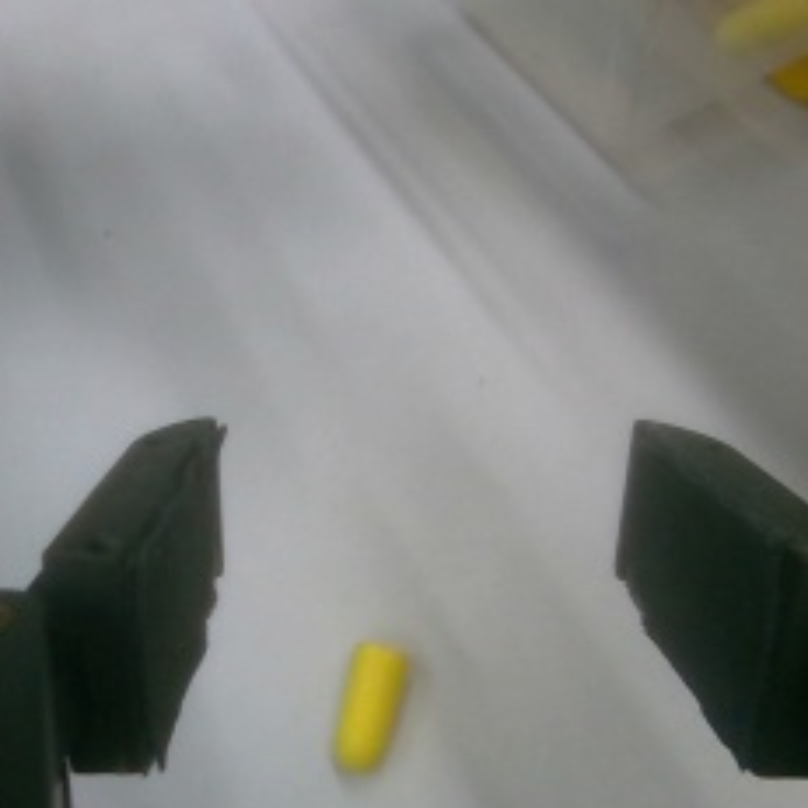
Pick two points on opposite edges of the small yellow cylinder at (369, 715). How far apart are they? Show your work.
Actual span ≈ 2.4 cm
Endpoints: (360, 769), (382, 645)
Apparent span = √((382 − 360)² + (769 − 645)²) = 126 px
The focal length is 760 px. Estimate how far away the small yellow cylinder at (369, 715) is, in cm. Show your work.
Distance = focal length × actual span / apparent span = 760 × 2.4 / 126 = 14.5 cm
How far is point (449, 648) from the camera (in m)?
0.168
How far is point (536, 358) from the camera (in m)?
0.200
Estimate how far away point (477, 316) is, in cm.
20.8
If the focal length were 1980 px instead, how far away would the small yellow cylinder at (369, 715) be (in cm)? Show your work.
Distance = focal length × actual span / apparent span = 1980 × 2.4 / 126 = 37.7 cm
